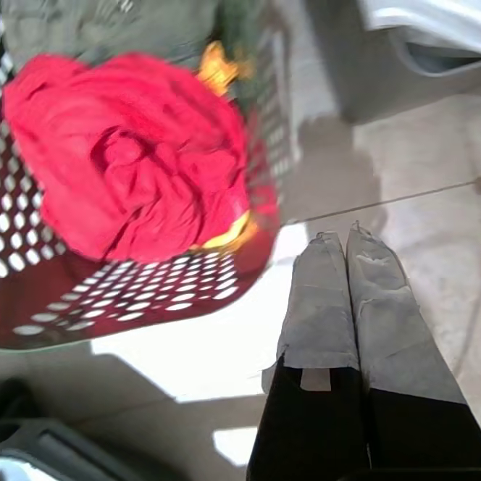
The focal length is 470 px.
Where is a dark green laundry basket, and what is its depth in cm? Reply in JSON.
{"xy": [9, 288], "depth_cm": 40.2}
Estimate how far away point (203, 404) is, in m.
0.657
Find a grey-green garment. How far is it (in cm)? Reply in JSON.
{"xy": [86, 30], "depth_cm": 49.0}
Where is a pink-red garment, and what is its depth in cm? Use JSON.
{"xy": [131, 138], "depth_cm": 44.6}
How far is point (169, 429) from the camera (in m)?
0.656
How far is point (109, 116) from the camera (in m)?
0.423
